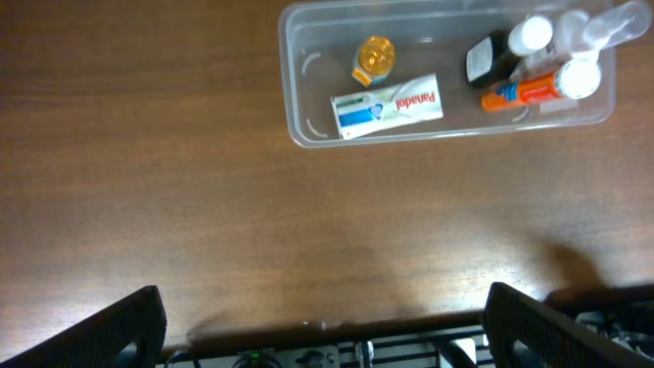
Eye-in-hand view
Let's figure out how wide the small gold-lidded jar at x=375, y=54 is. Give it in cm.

~3.8 centimetres

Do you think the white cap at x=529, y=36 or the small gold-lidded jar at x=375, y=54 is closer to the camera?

the white cap

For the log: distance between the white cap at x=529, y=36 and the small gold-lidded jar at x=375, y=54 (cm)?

~14.2 centimetres

